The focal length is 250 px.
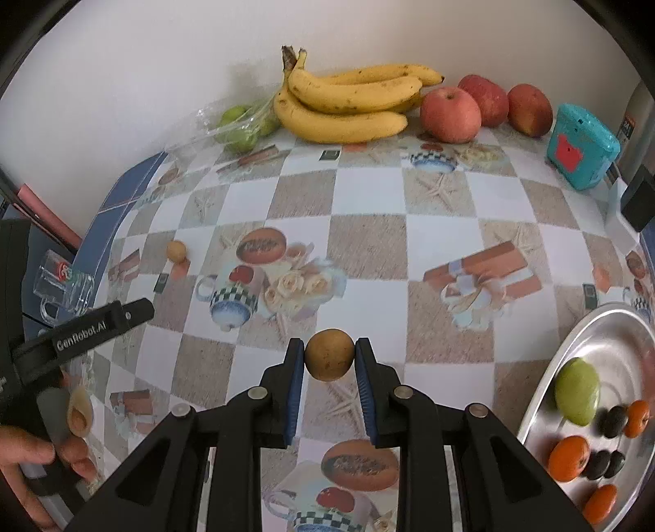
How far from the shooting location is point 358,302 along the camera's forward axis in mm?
181

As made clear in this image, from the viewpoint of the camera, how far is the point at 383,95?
208 mm

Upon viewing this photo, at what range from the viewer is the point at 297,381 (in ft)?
0.29

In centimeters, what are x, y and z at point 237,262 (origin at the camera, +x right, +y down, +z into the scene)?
(-8.3, -1.8, 22.4)

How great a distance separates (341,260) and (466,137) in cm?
19.6

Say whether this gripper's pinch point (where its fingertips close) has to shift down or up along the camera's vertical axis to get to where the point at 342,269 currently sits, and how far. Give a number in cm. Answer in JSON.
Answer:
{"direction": "up", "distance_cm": 4.6}

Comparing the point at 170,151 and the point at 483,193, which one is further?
the point at 170,151

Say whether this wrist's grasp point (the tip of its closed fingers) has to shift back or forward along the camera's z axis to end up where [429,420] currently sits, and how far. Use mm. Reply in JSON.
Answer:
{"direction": "back", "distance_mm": 67}

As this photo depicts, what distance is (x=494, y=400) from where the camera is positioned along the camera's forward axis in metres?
0.13

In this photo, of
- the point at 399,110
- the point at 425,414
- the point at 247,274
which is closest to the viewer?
the point at 425,414

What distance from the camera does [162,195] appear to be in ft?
1.04

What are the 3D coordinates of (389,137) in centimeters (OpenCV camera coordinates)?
(7.4, -16.9, 25.3)

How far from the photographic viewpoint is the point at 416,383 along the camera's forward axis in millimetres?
148

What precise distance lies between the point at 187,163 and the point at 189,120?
8.6 cm

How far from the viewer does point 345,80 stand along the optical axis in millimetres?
231

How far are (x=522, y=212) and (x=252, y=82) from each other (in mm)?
422

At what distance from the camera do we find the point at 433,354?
0.15m

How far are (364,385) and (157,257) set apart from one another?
291 millimetres

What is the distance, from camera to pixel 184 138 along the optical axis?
32.9cm

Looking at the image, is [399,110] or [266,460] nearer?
[266,460]

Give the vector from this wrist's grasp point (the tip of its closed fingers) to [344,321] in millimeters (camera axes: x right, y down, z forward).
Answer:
(12, -8, 48)

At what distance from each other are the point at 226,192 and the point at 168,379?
0.709 feet

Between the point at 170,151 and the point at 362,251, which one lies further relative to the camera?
the point at 170,151

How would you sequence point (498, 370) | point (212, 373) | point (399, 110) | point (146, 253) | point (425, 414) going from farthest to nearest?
point (146, 253)
point (399, 110)
point (212, 373)
point (498, 370)
point (425, 414)

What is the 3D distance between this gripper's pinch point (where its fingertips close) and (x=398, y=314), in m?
0.07

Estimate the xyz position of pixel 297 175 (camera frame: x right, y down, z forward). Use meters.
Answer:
(-0.031, -0.114, 0.251)

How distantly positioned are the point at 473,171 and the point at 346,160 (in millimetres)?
135
